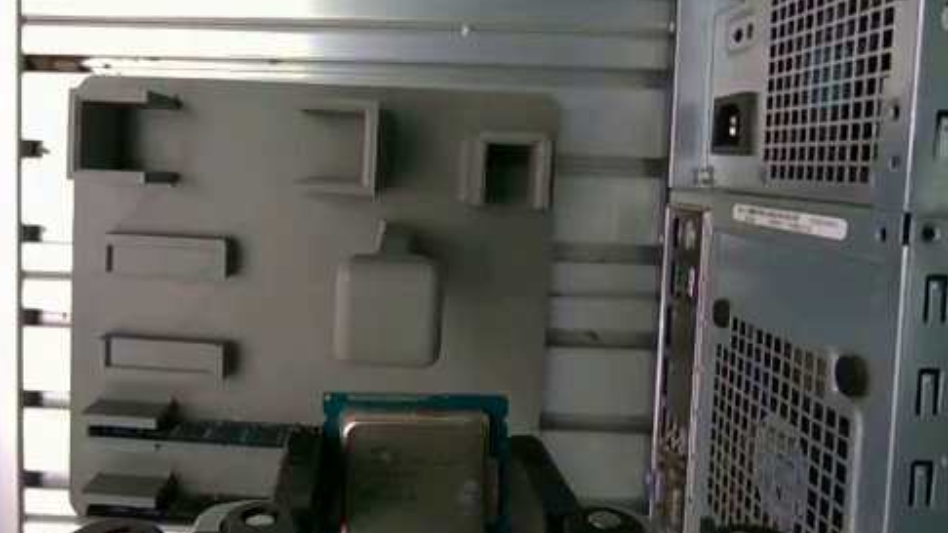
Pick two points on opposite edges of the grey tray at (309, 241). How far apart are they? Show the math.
Physical span ≈ 21.9 cm
Opposite edges: (72, 295), (550, 308)
Apparent span = √((550 - 72)² + (308 - 295)²) = 478 px
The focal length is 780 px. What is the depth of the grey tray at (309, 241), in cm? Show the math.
Distance from the camera = focal length × physical span / apparent span = 780 × 21.9 / 478 = 35.7 cm
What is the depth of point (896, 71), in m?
0.181
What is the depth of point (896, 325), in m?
0.179
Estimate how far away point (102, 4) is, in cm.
35.5
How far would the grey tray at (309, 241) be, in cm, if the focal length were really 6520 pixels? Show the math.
Distance from the camera = focal length × physical span / apparent span = 6520 × 21.9 / 478 = 298.7 cm
